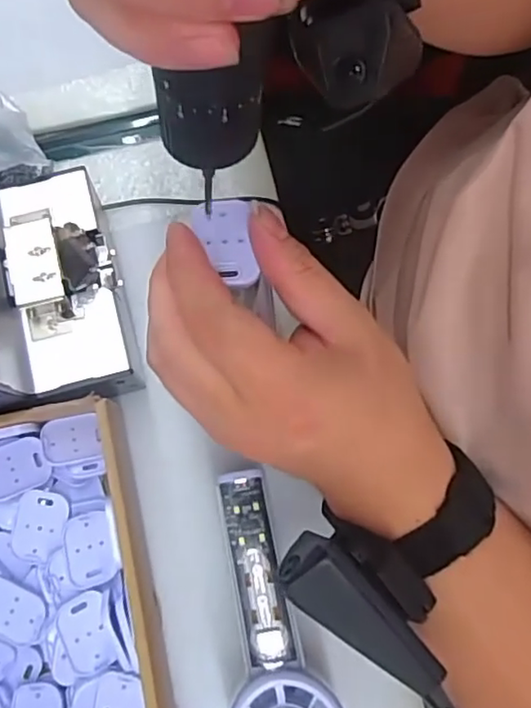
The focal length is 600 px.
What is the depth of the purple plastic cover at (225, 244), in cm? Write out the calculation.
Endpoints: (230, 199), (230, 288)
True span: about 3.8 cm
Span in pixels = 288 - 199 = 89 px
Depth = focal length * true span / span in pixels = 600 * 3.8 / 89 = 25.6 cm
